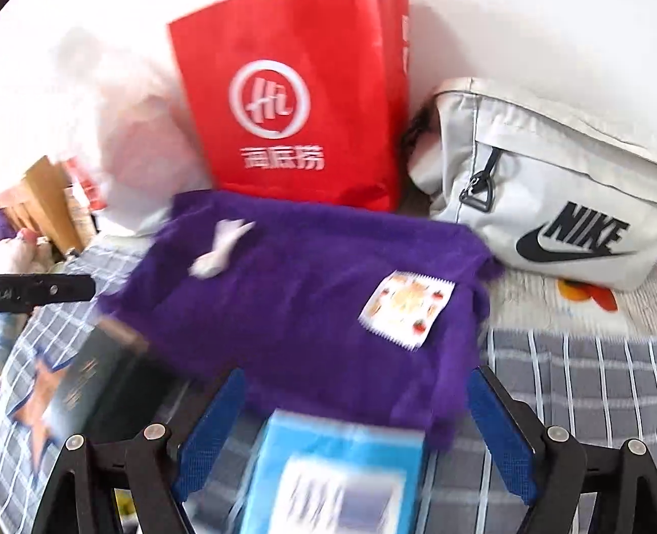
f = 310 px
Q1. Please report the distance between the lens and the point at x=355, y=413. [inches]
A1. Approximately 8.1 inches.

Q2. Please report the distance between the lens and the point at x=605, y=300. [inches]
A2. Approximately 9.3 inches.

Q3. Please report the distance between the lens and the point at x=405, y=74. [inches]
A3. Approximately 10.9 inches.

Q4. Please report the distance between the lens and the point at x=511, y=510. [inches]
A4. Approximately 5.3 inches.

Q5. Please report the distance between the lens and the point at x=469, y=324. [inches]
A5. Approximately 8.5 inches.

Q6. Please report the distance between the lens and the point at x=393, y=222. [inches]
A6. Approximately 12.0 inches.

